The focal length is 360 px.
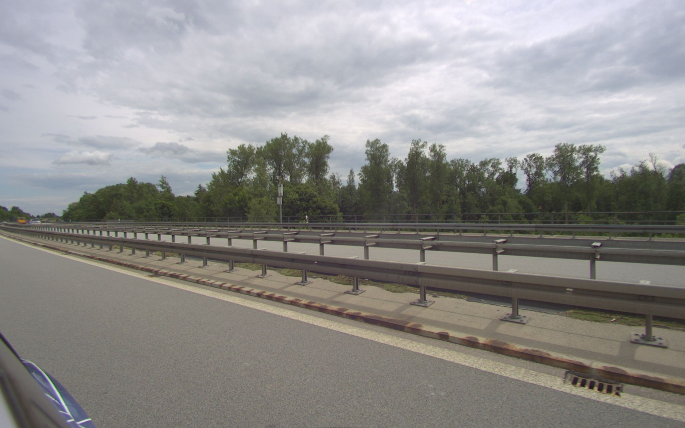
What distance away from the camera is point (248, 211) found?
7061 cm

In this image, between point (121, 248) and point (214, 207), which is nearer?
point (121, 248)

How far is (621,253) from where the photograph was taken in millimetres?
5086

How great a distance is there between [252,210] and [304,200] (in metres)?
10.9

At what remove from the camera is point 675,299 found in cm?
334

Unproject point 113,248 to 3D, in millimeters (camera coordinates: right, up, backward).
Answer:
(-9762, -1505, -15567)

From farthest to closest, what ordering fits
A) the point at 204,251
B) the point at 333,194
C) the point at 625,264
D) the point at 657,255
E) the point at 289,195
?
the point at 333,194 → the point at 289,195 → the point at 204,251 → the point at 625,264 → the point at 657,255

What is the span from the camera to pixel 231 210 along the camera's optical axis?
7408 centimetres

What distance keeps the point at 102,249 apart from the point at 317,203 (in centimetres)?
5698

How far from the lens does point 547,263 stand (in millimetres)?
7766

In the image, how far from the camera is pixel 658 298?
3.39m

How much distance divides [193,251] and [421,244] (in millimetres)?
5917

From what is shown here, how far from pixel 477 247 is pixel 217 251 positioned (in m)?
5.77

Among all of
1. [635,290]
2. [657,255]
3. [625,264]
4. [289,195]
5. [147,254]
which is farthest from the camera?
[289,195]

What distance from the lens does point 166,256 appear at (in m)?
11.8

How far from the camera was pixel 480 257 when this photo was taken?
360 inches

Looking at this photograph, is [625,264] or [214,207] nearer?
[625,264]

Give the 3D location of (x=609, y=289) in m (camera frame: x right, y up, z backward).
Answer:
(2.80, -0.76, -3.66)

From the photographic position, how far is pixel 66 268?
10.7m

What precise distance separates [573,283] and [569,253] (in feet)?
5.94

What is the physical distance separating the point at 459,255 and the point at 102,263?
448 inches

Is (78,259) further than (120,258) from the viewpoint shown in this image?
Yes

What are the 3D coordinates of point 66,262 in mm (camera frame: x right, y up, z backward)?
(-9425, -1676, -12418)
